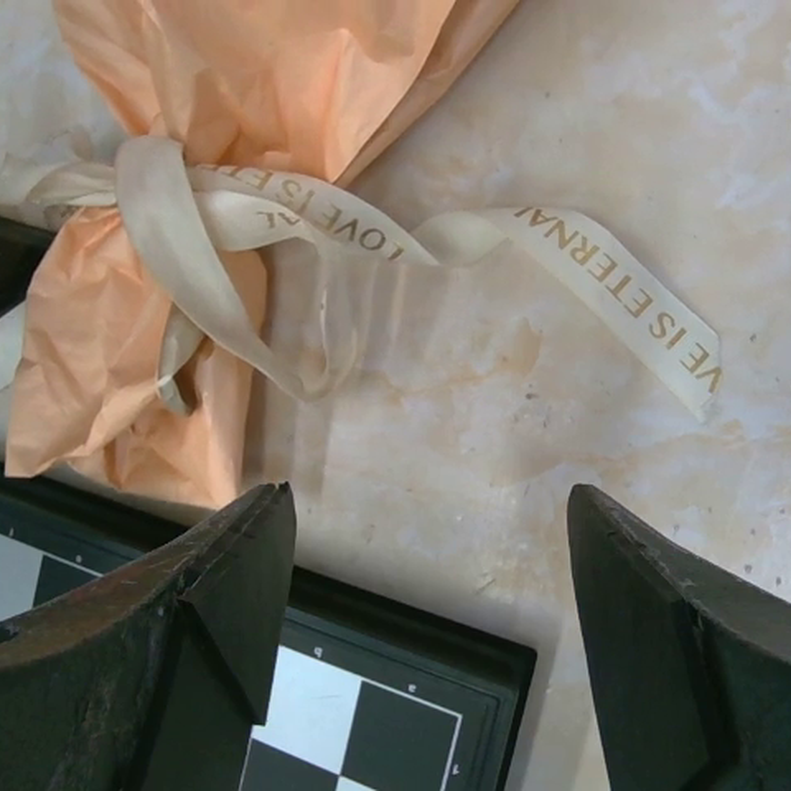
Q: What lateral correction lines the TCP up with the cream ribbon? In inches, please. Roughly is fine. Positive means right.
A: -3
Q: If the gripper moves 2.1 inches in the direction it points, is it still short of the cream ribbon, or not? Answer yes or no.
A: yes
